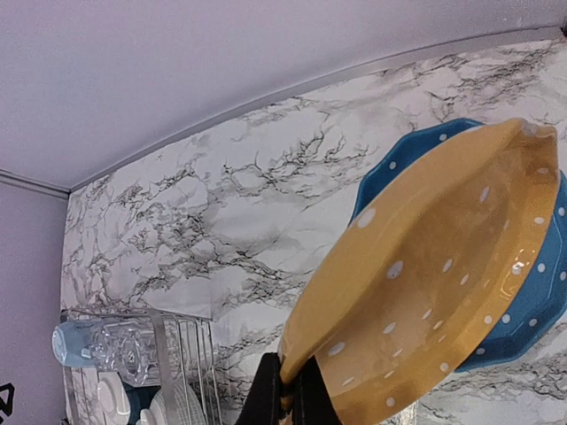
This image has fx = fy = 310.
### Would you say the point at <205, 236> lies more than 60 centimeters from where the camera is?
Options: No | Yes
No

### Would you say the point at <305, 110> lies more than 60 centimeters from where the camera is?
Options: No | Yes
No

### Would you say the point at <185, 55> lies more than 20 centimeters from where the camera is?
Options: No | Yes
Yes

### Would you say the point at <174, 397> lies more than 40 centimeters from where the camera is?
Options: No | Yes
No

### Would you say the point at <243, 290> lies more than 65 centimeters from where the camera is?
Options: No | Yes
No

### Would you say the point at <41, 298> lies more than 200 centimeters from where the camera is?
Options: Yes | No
No

